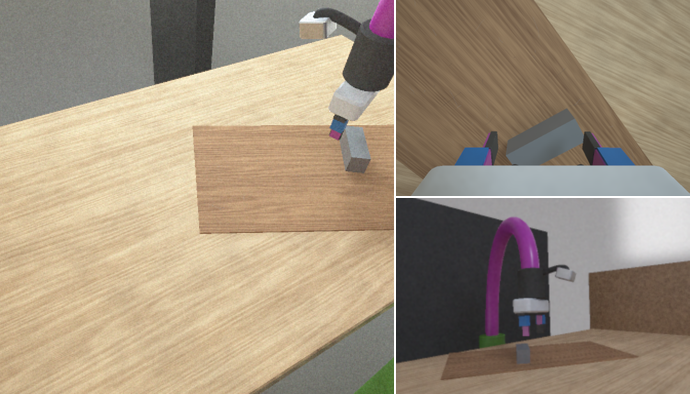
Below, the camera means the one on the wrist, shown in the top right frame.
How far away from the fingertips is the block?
3.4 cm
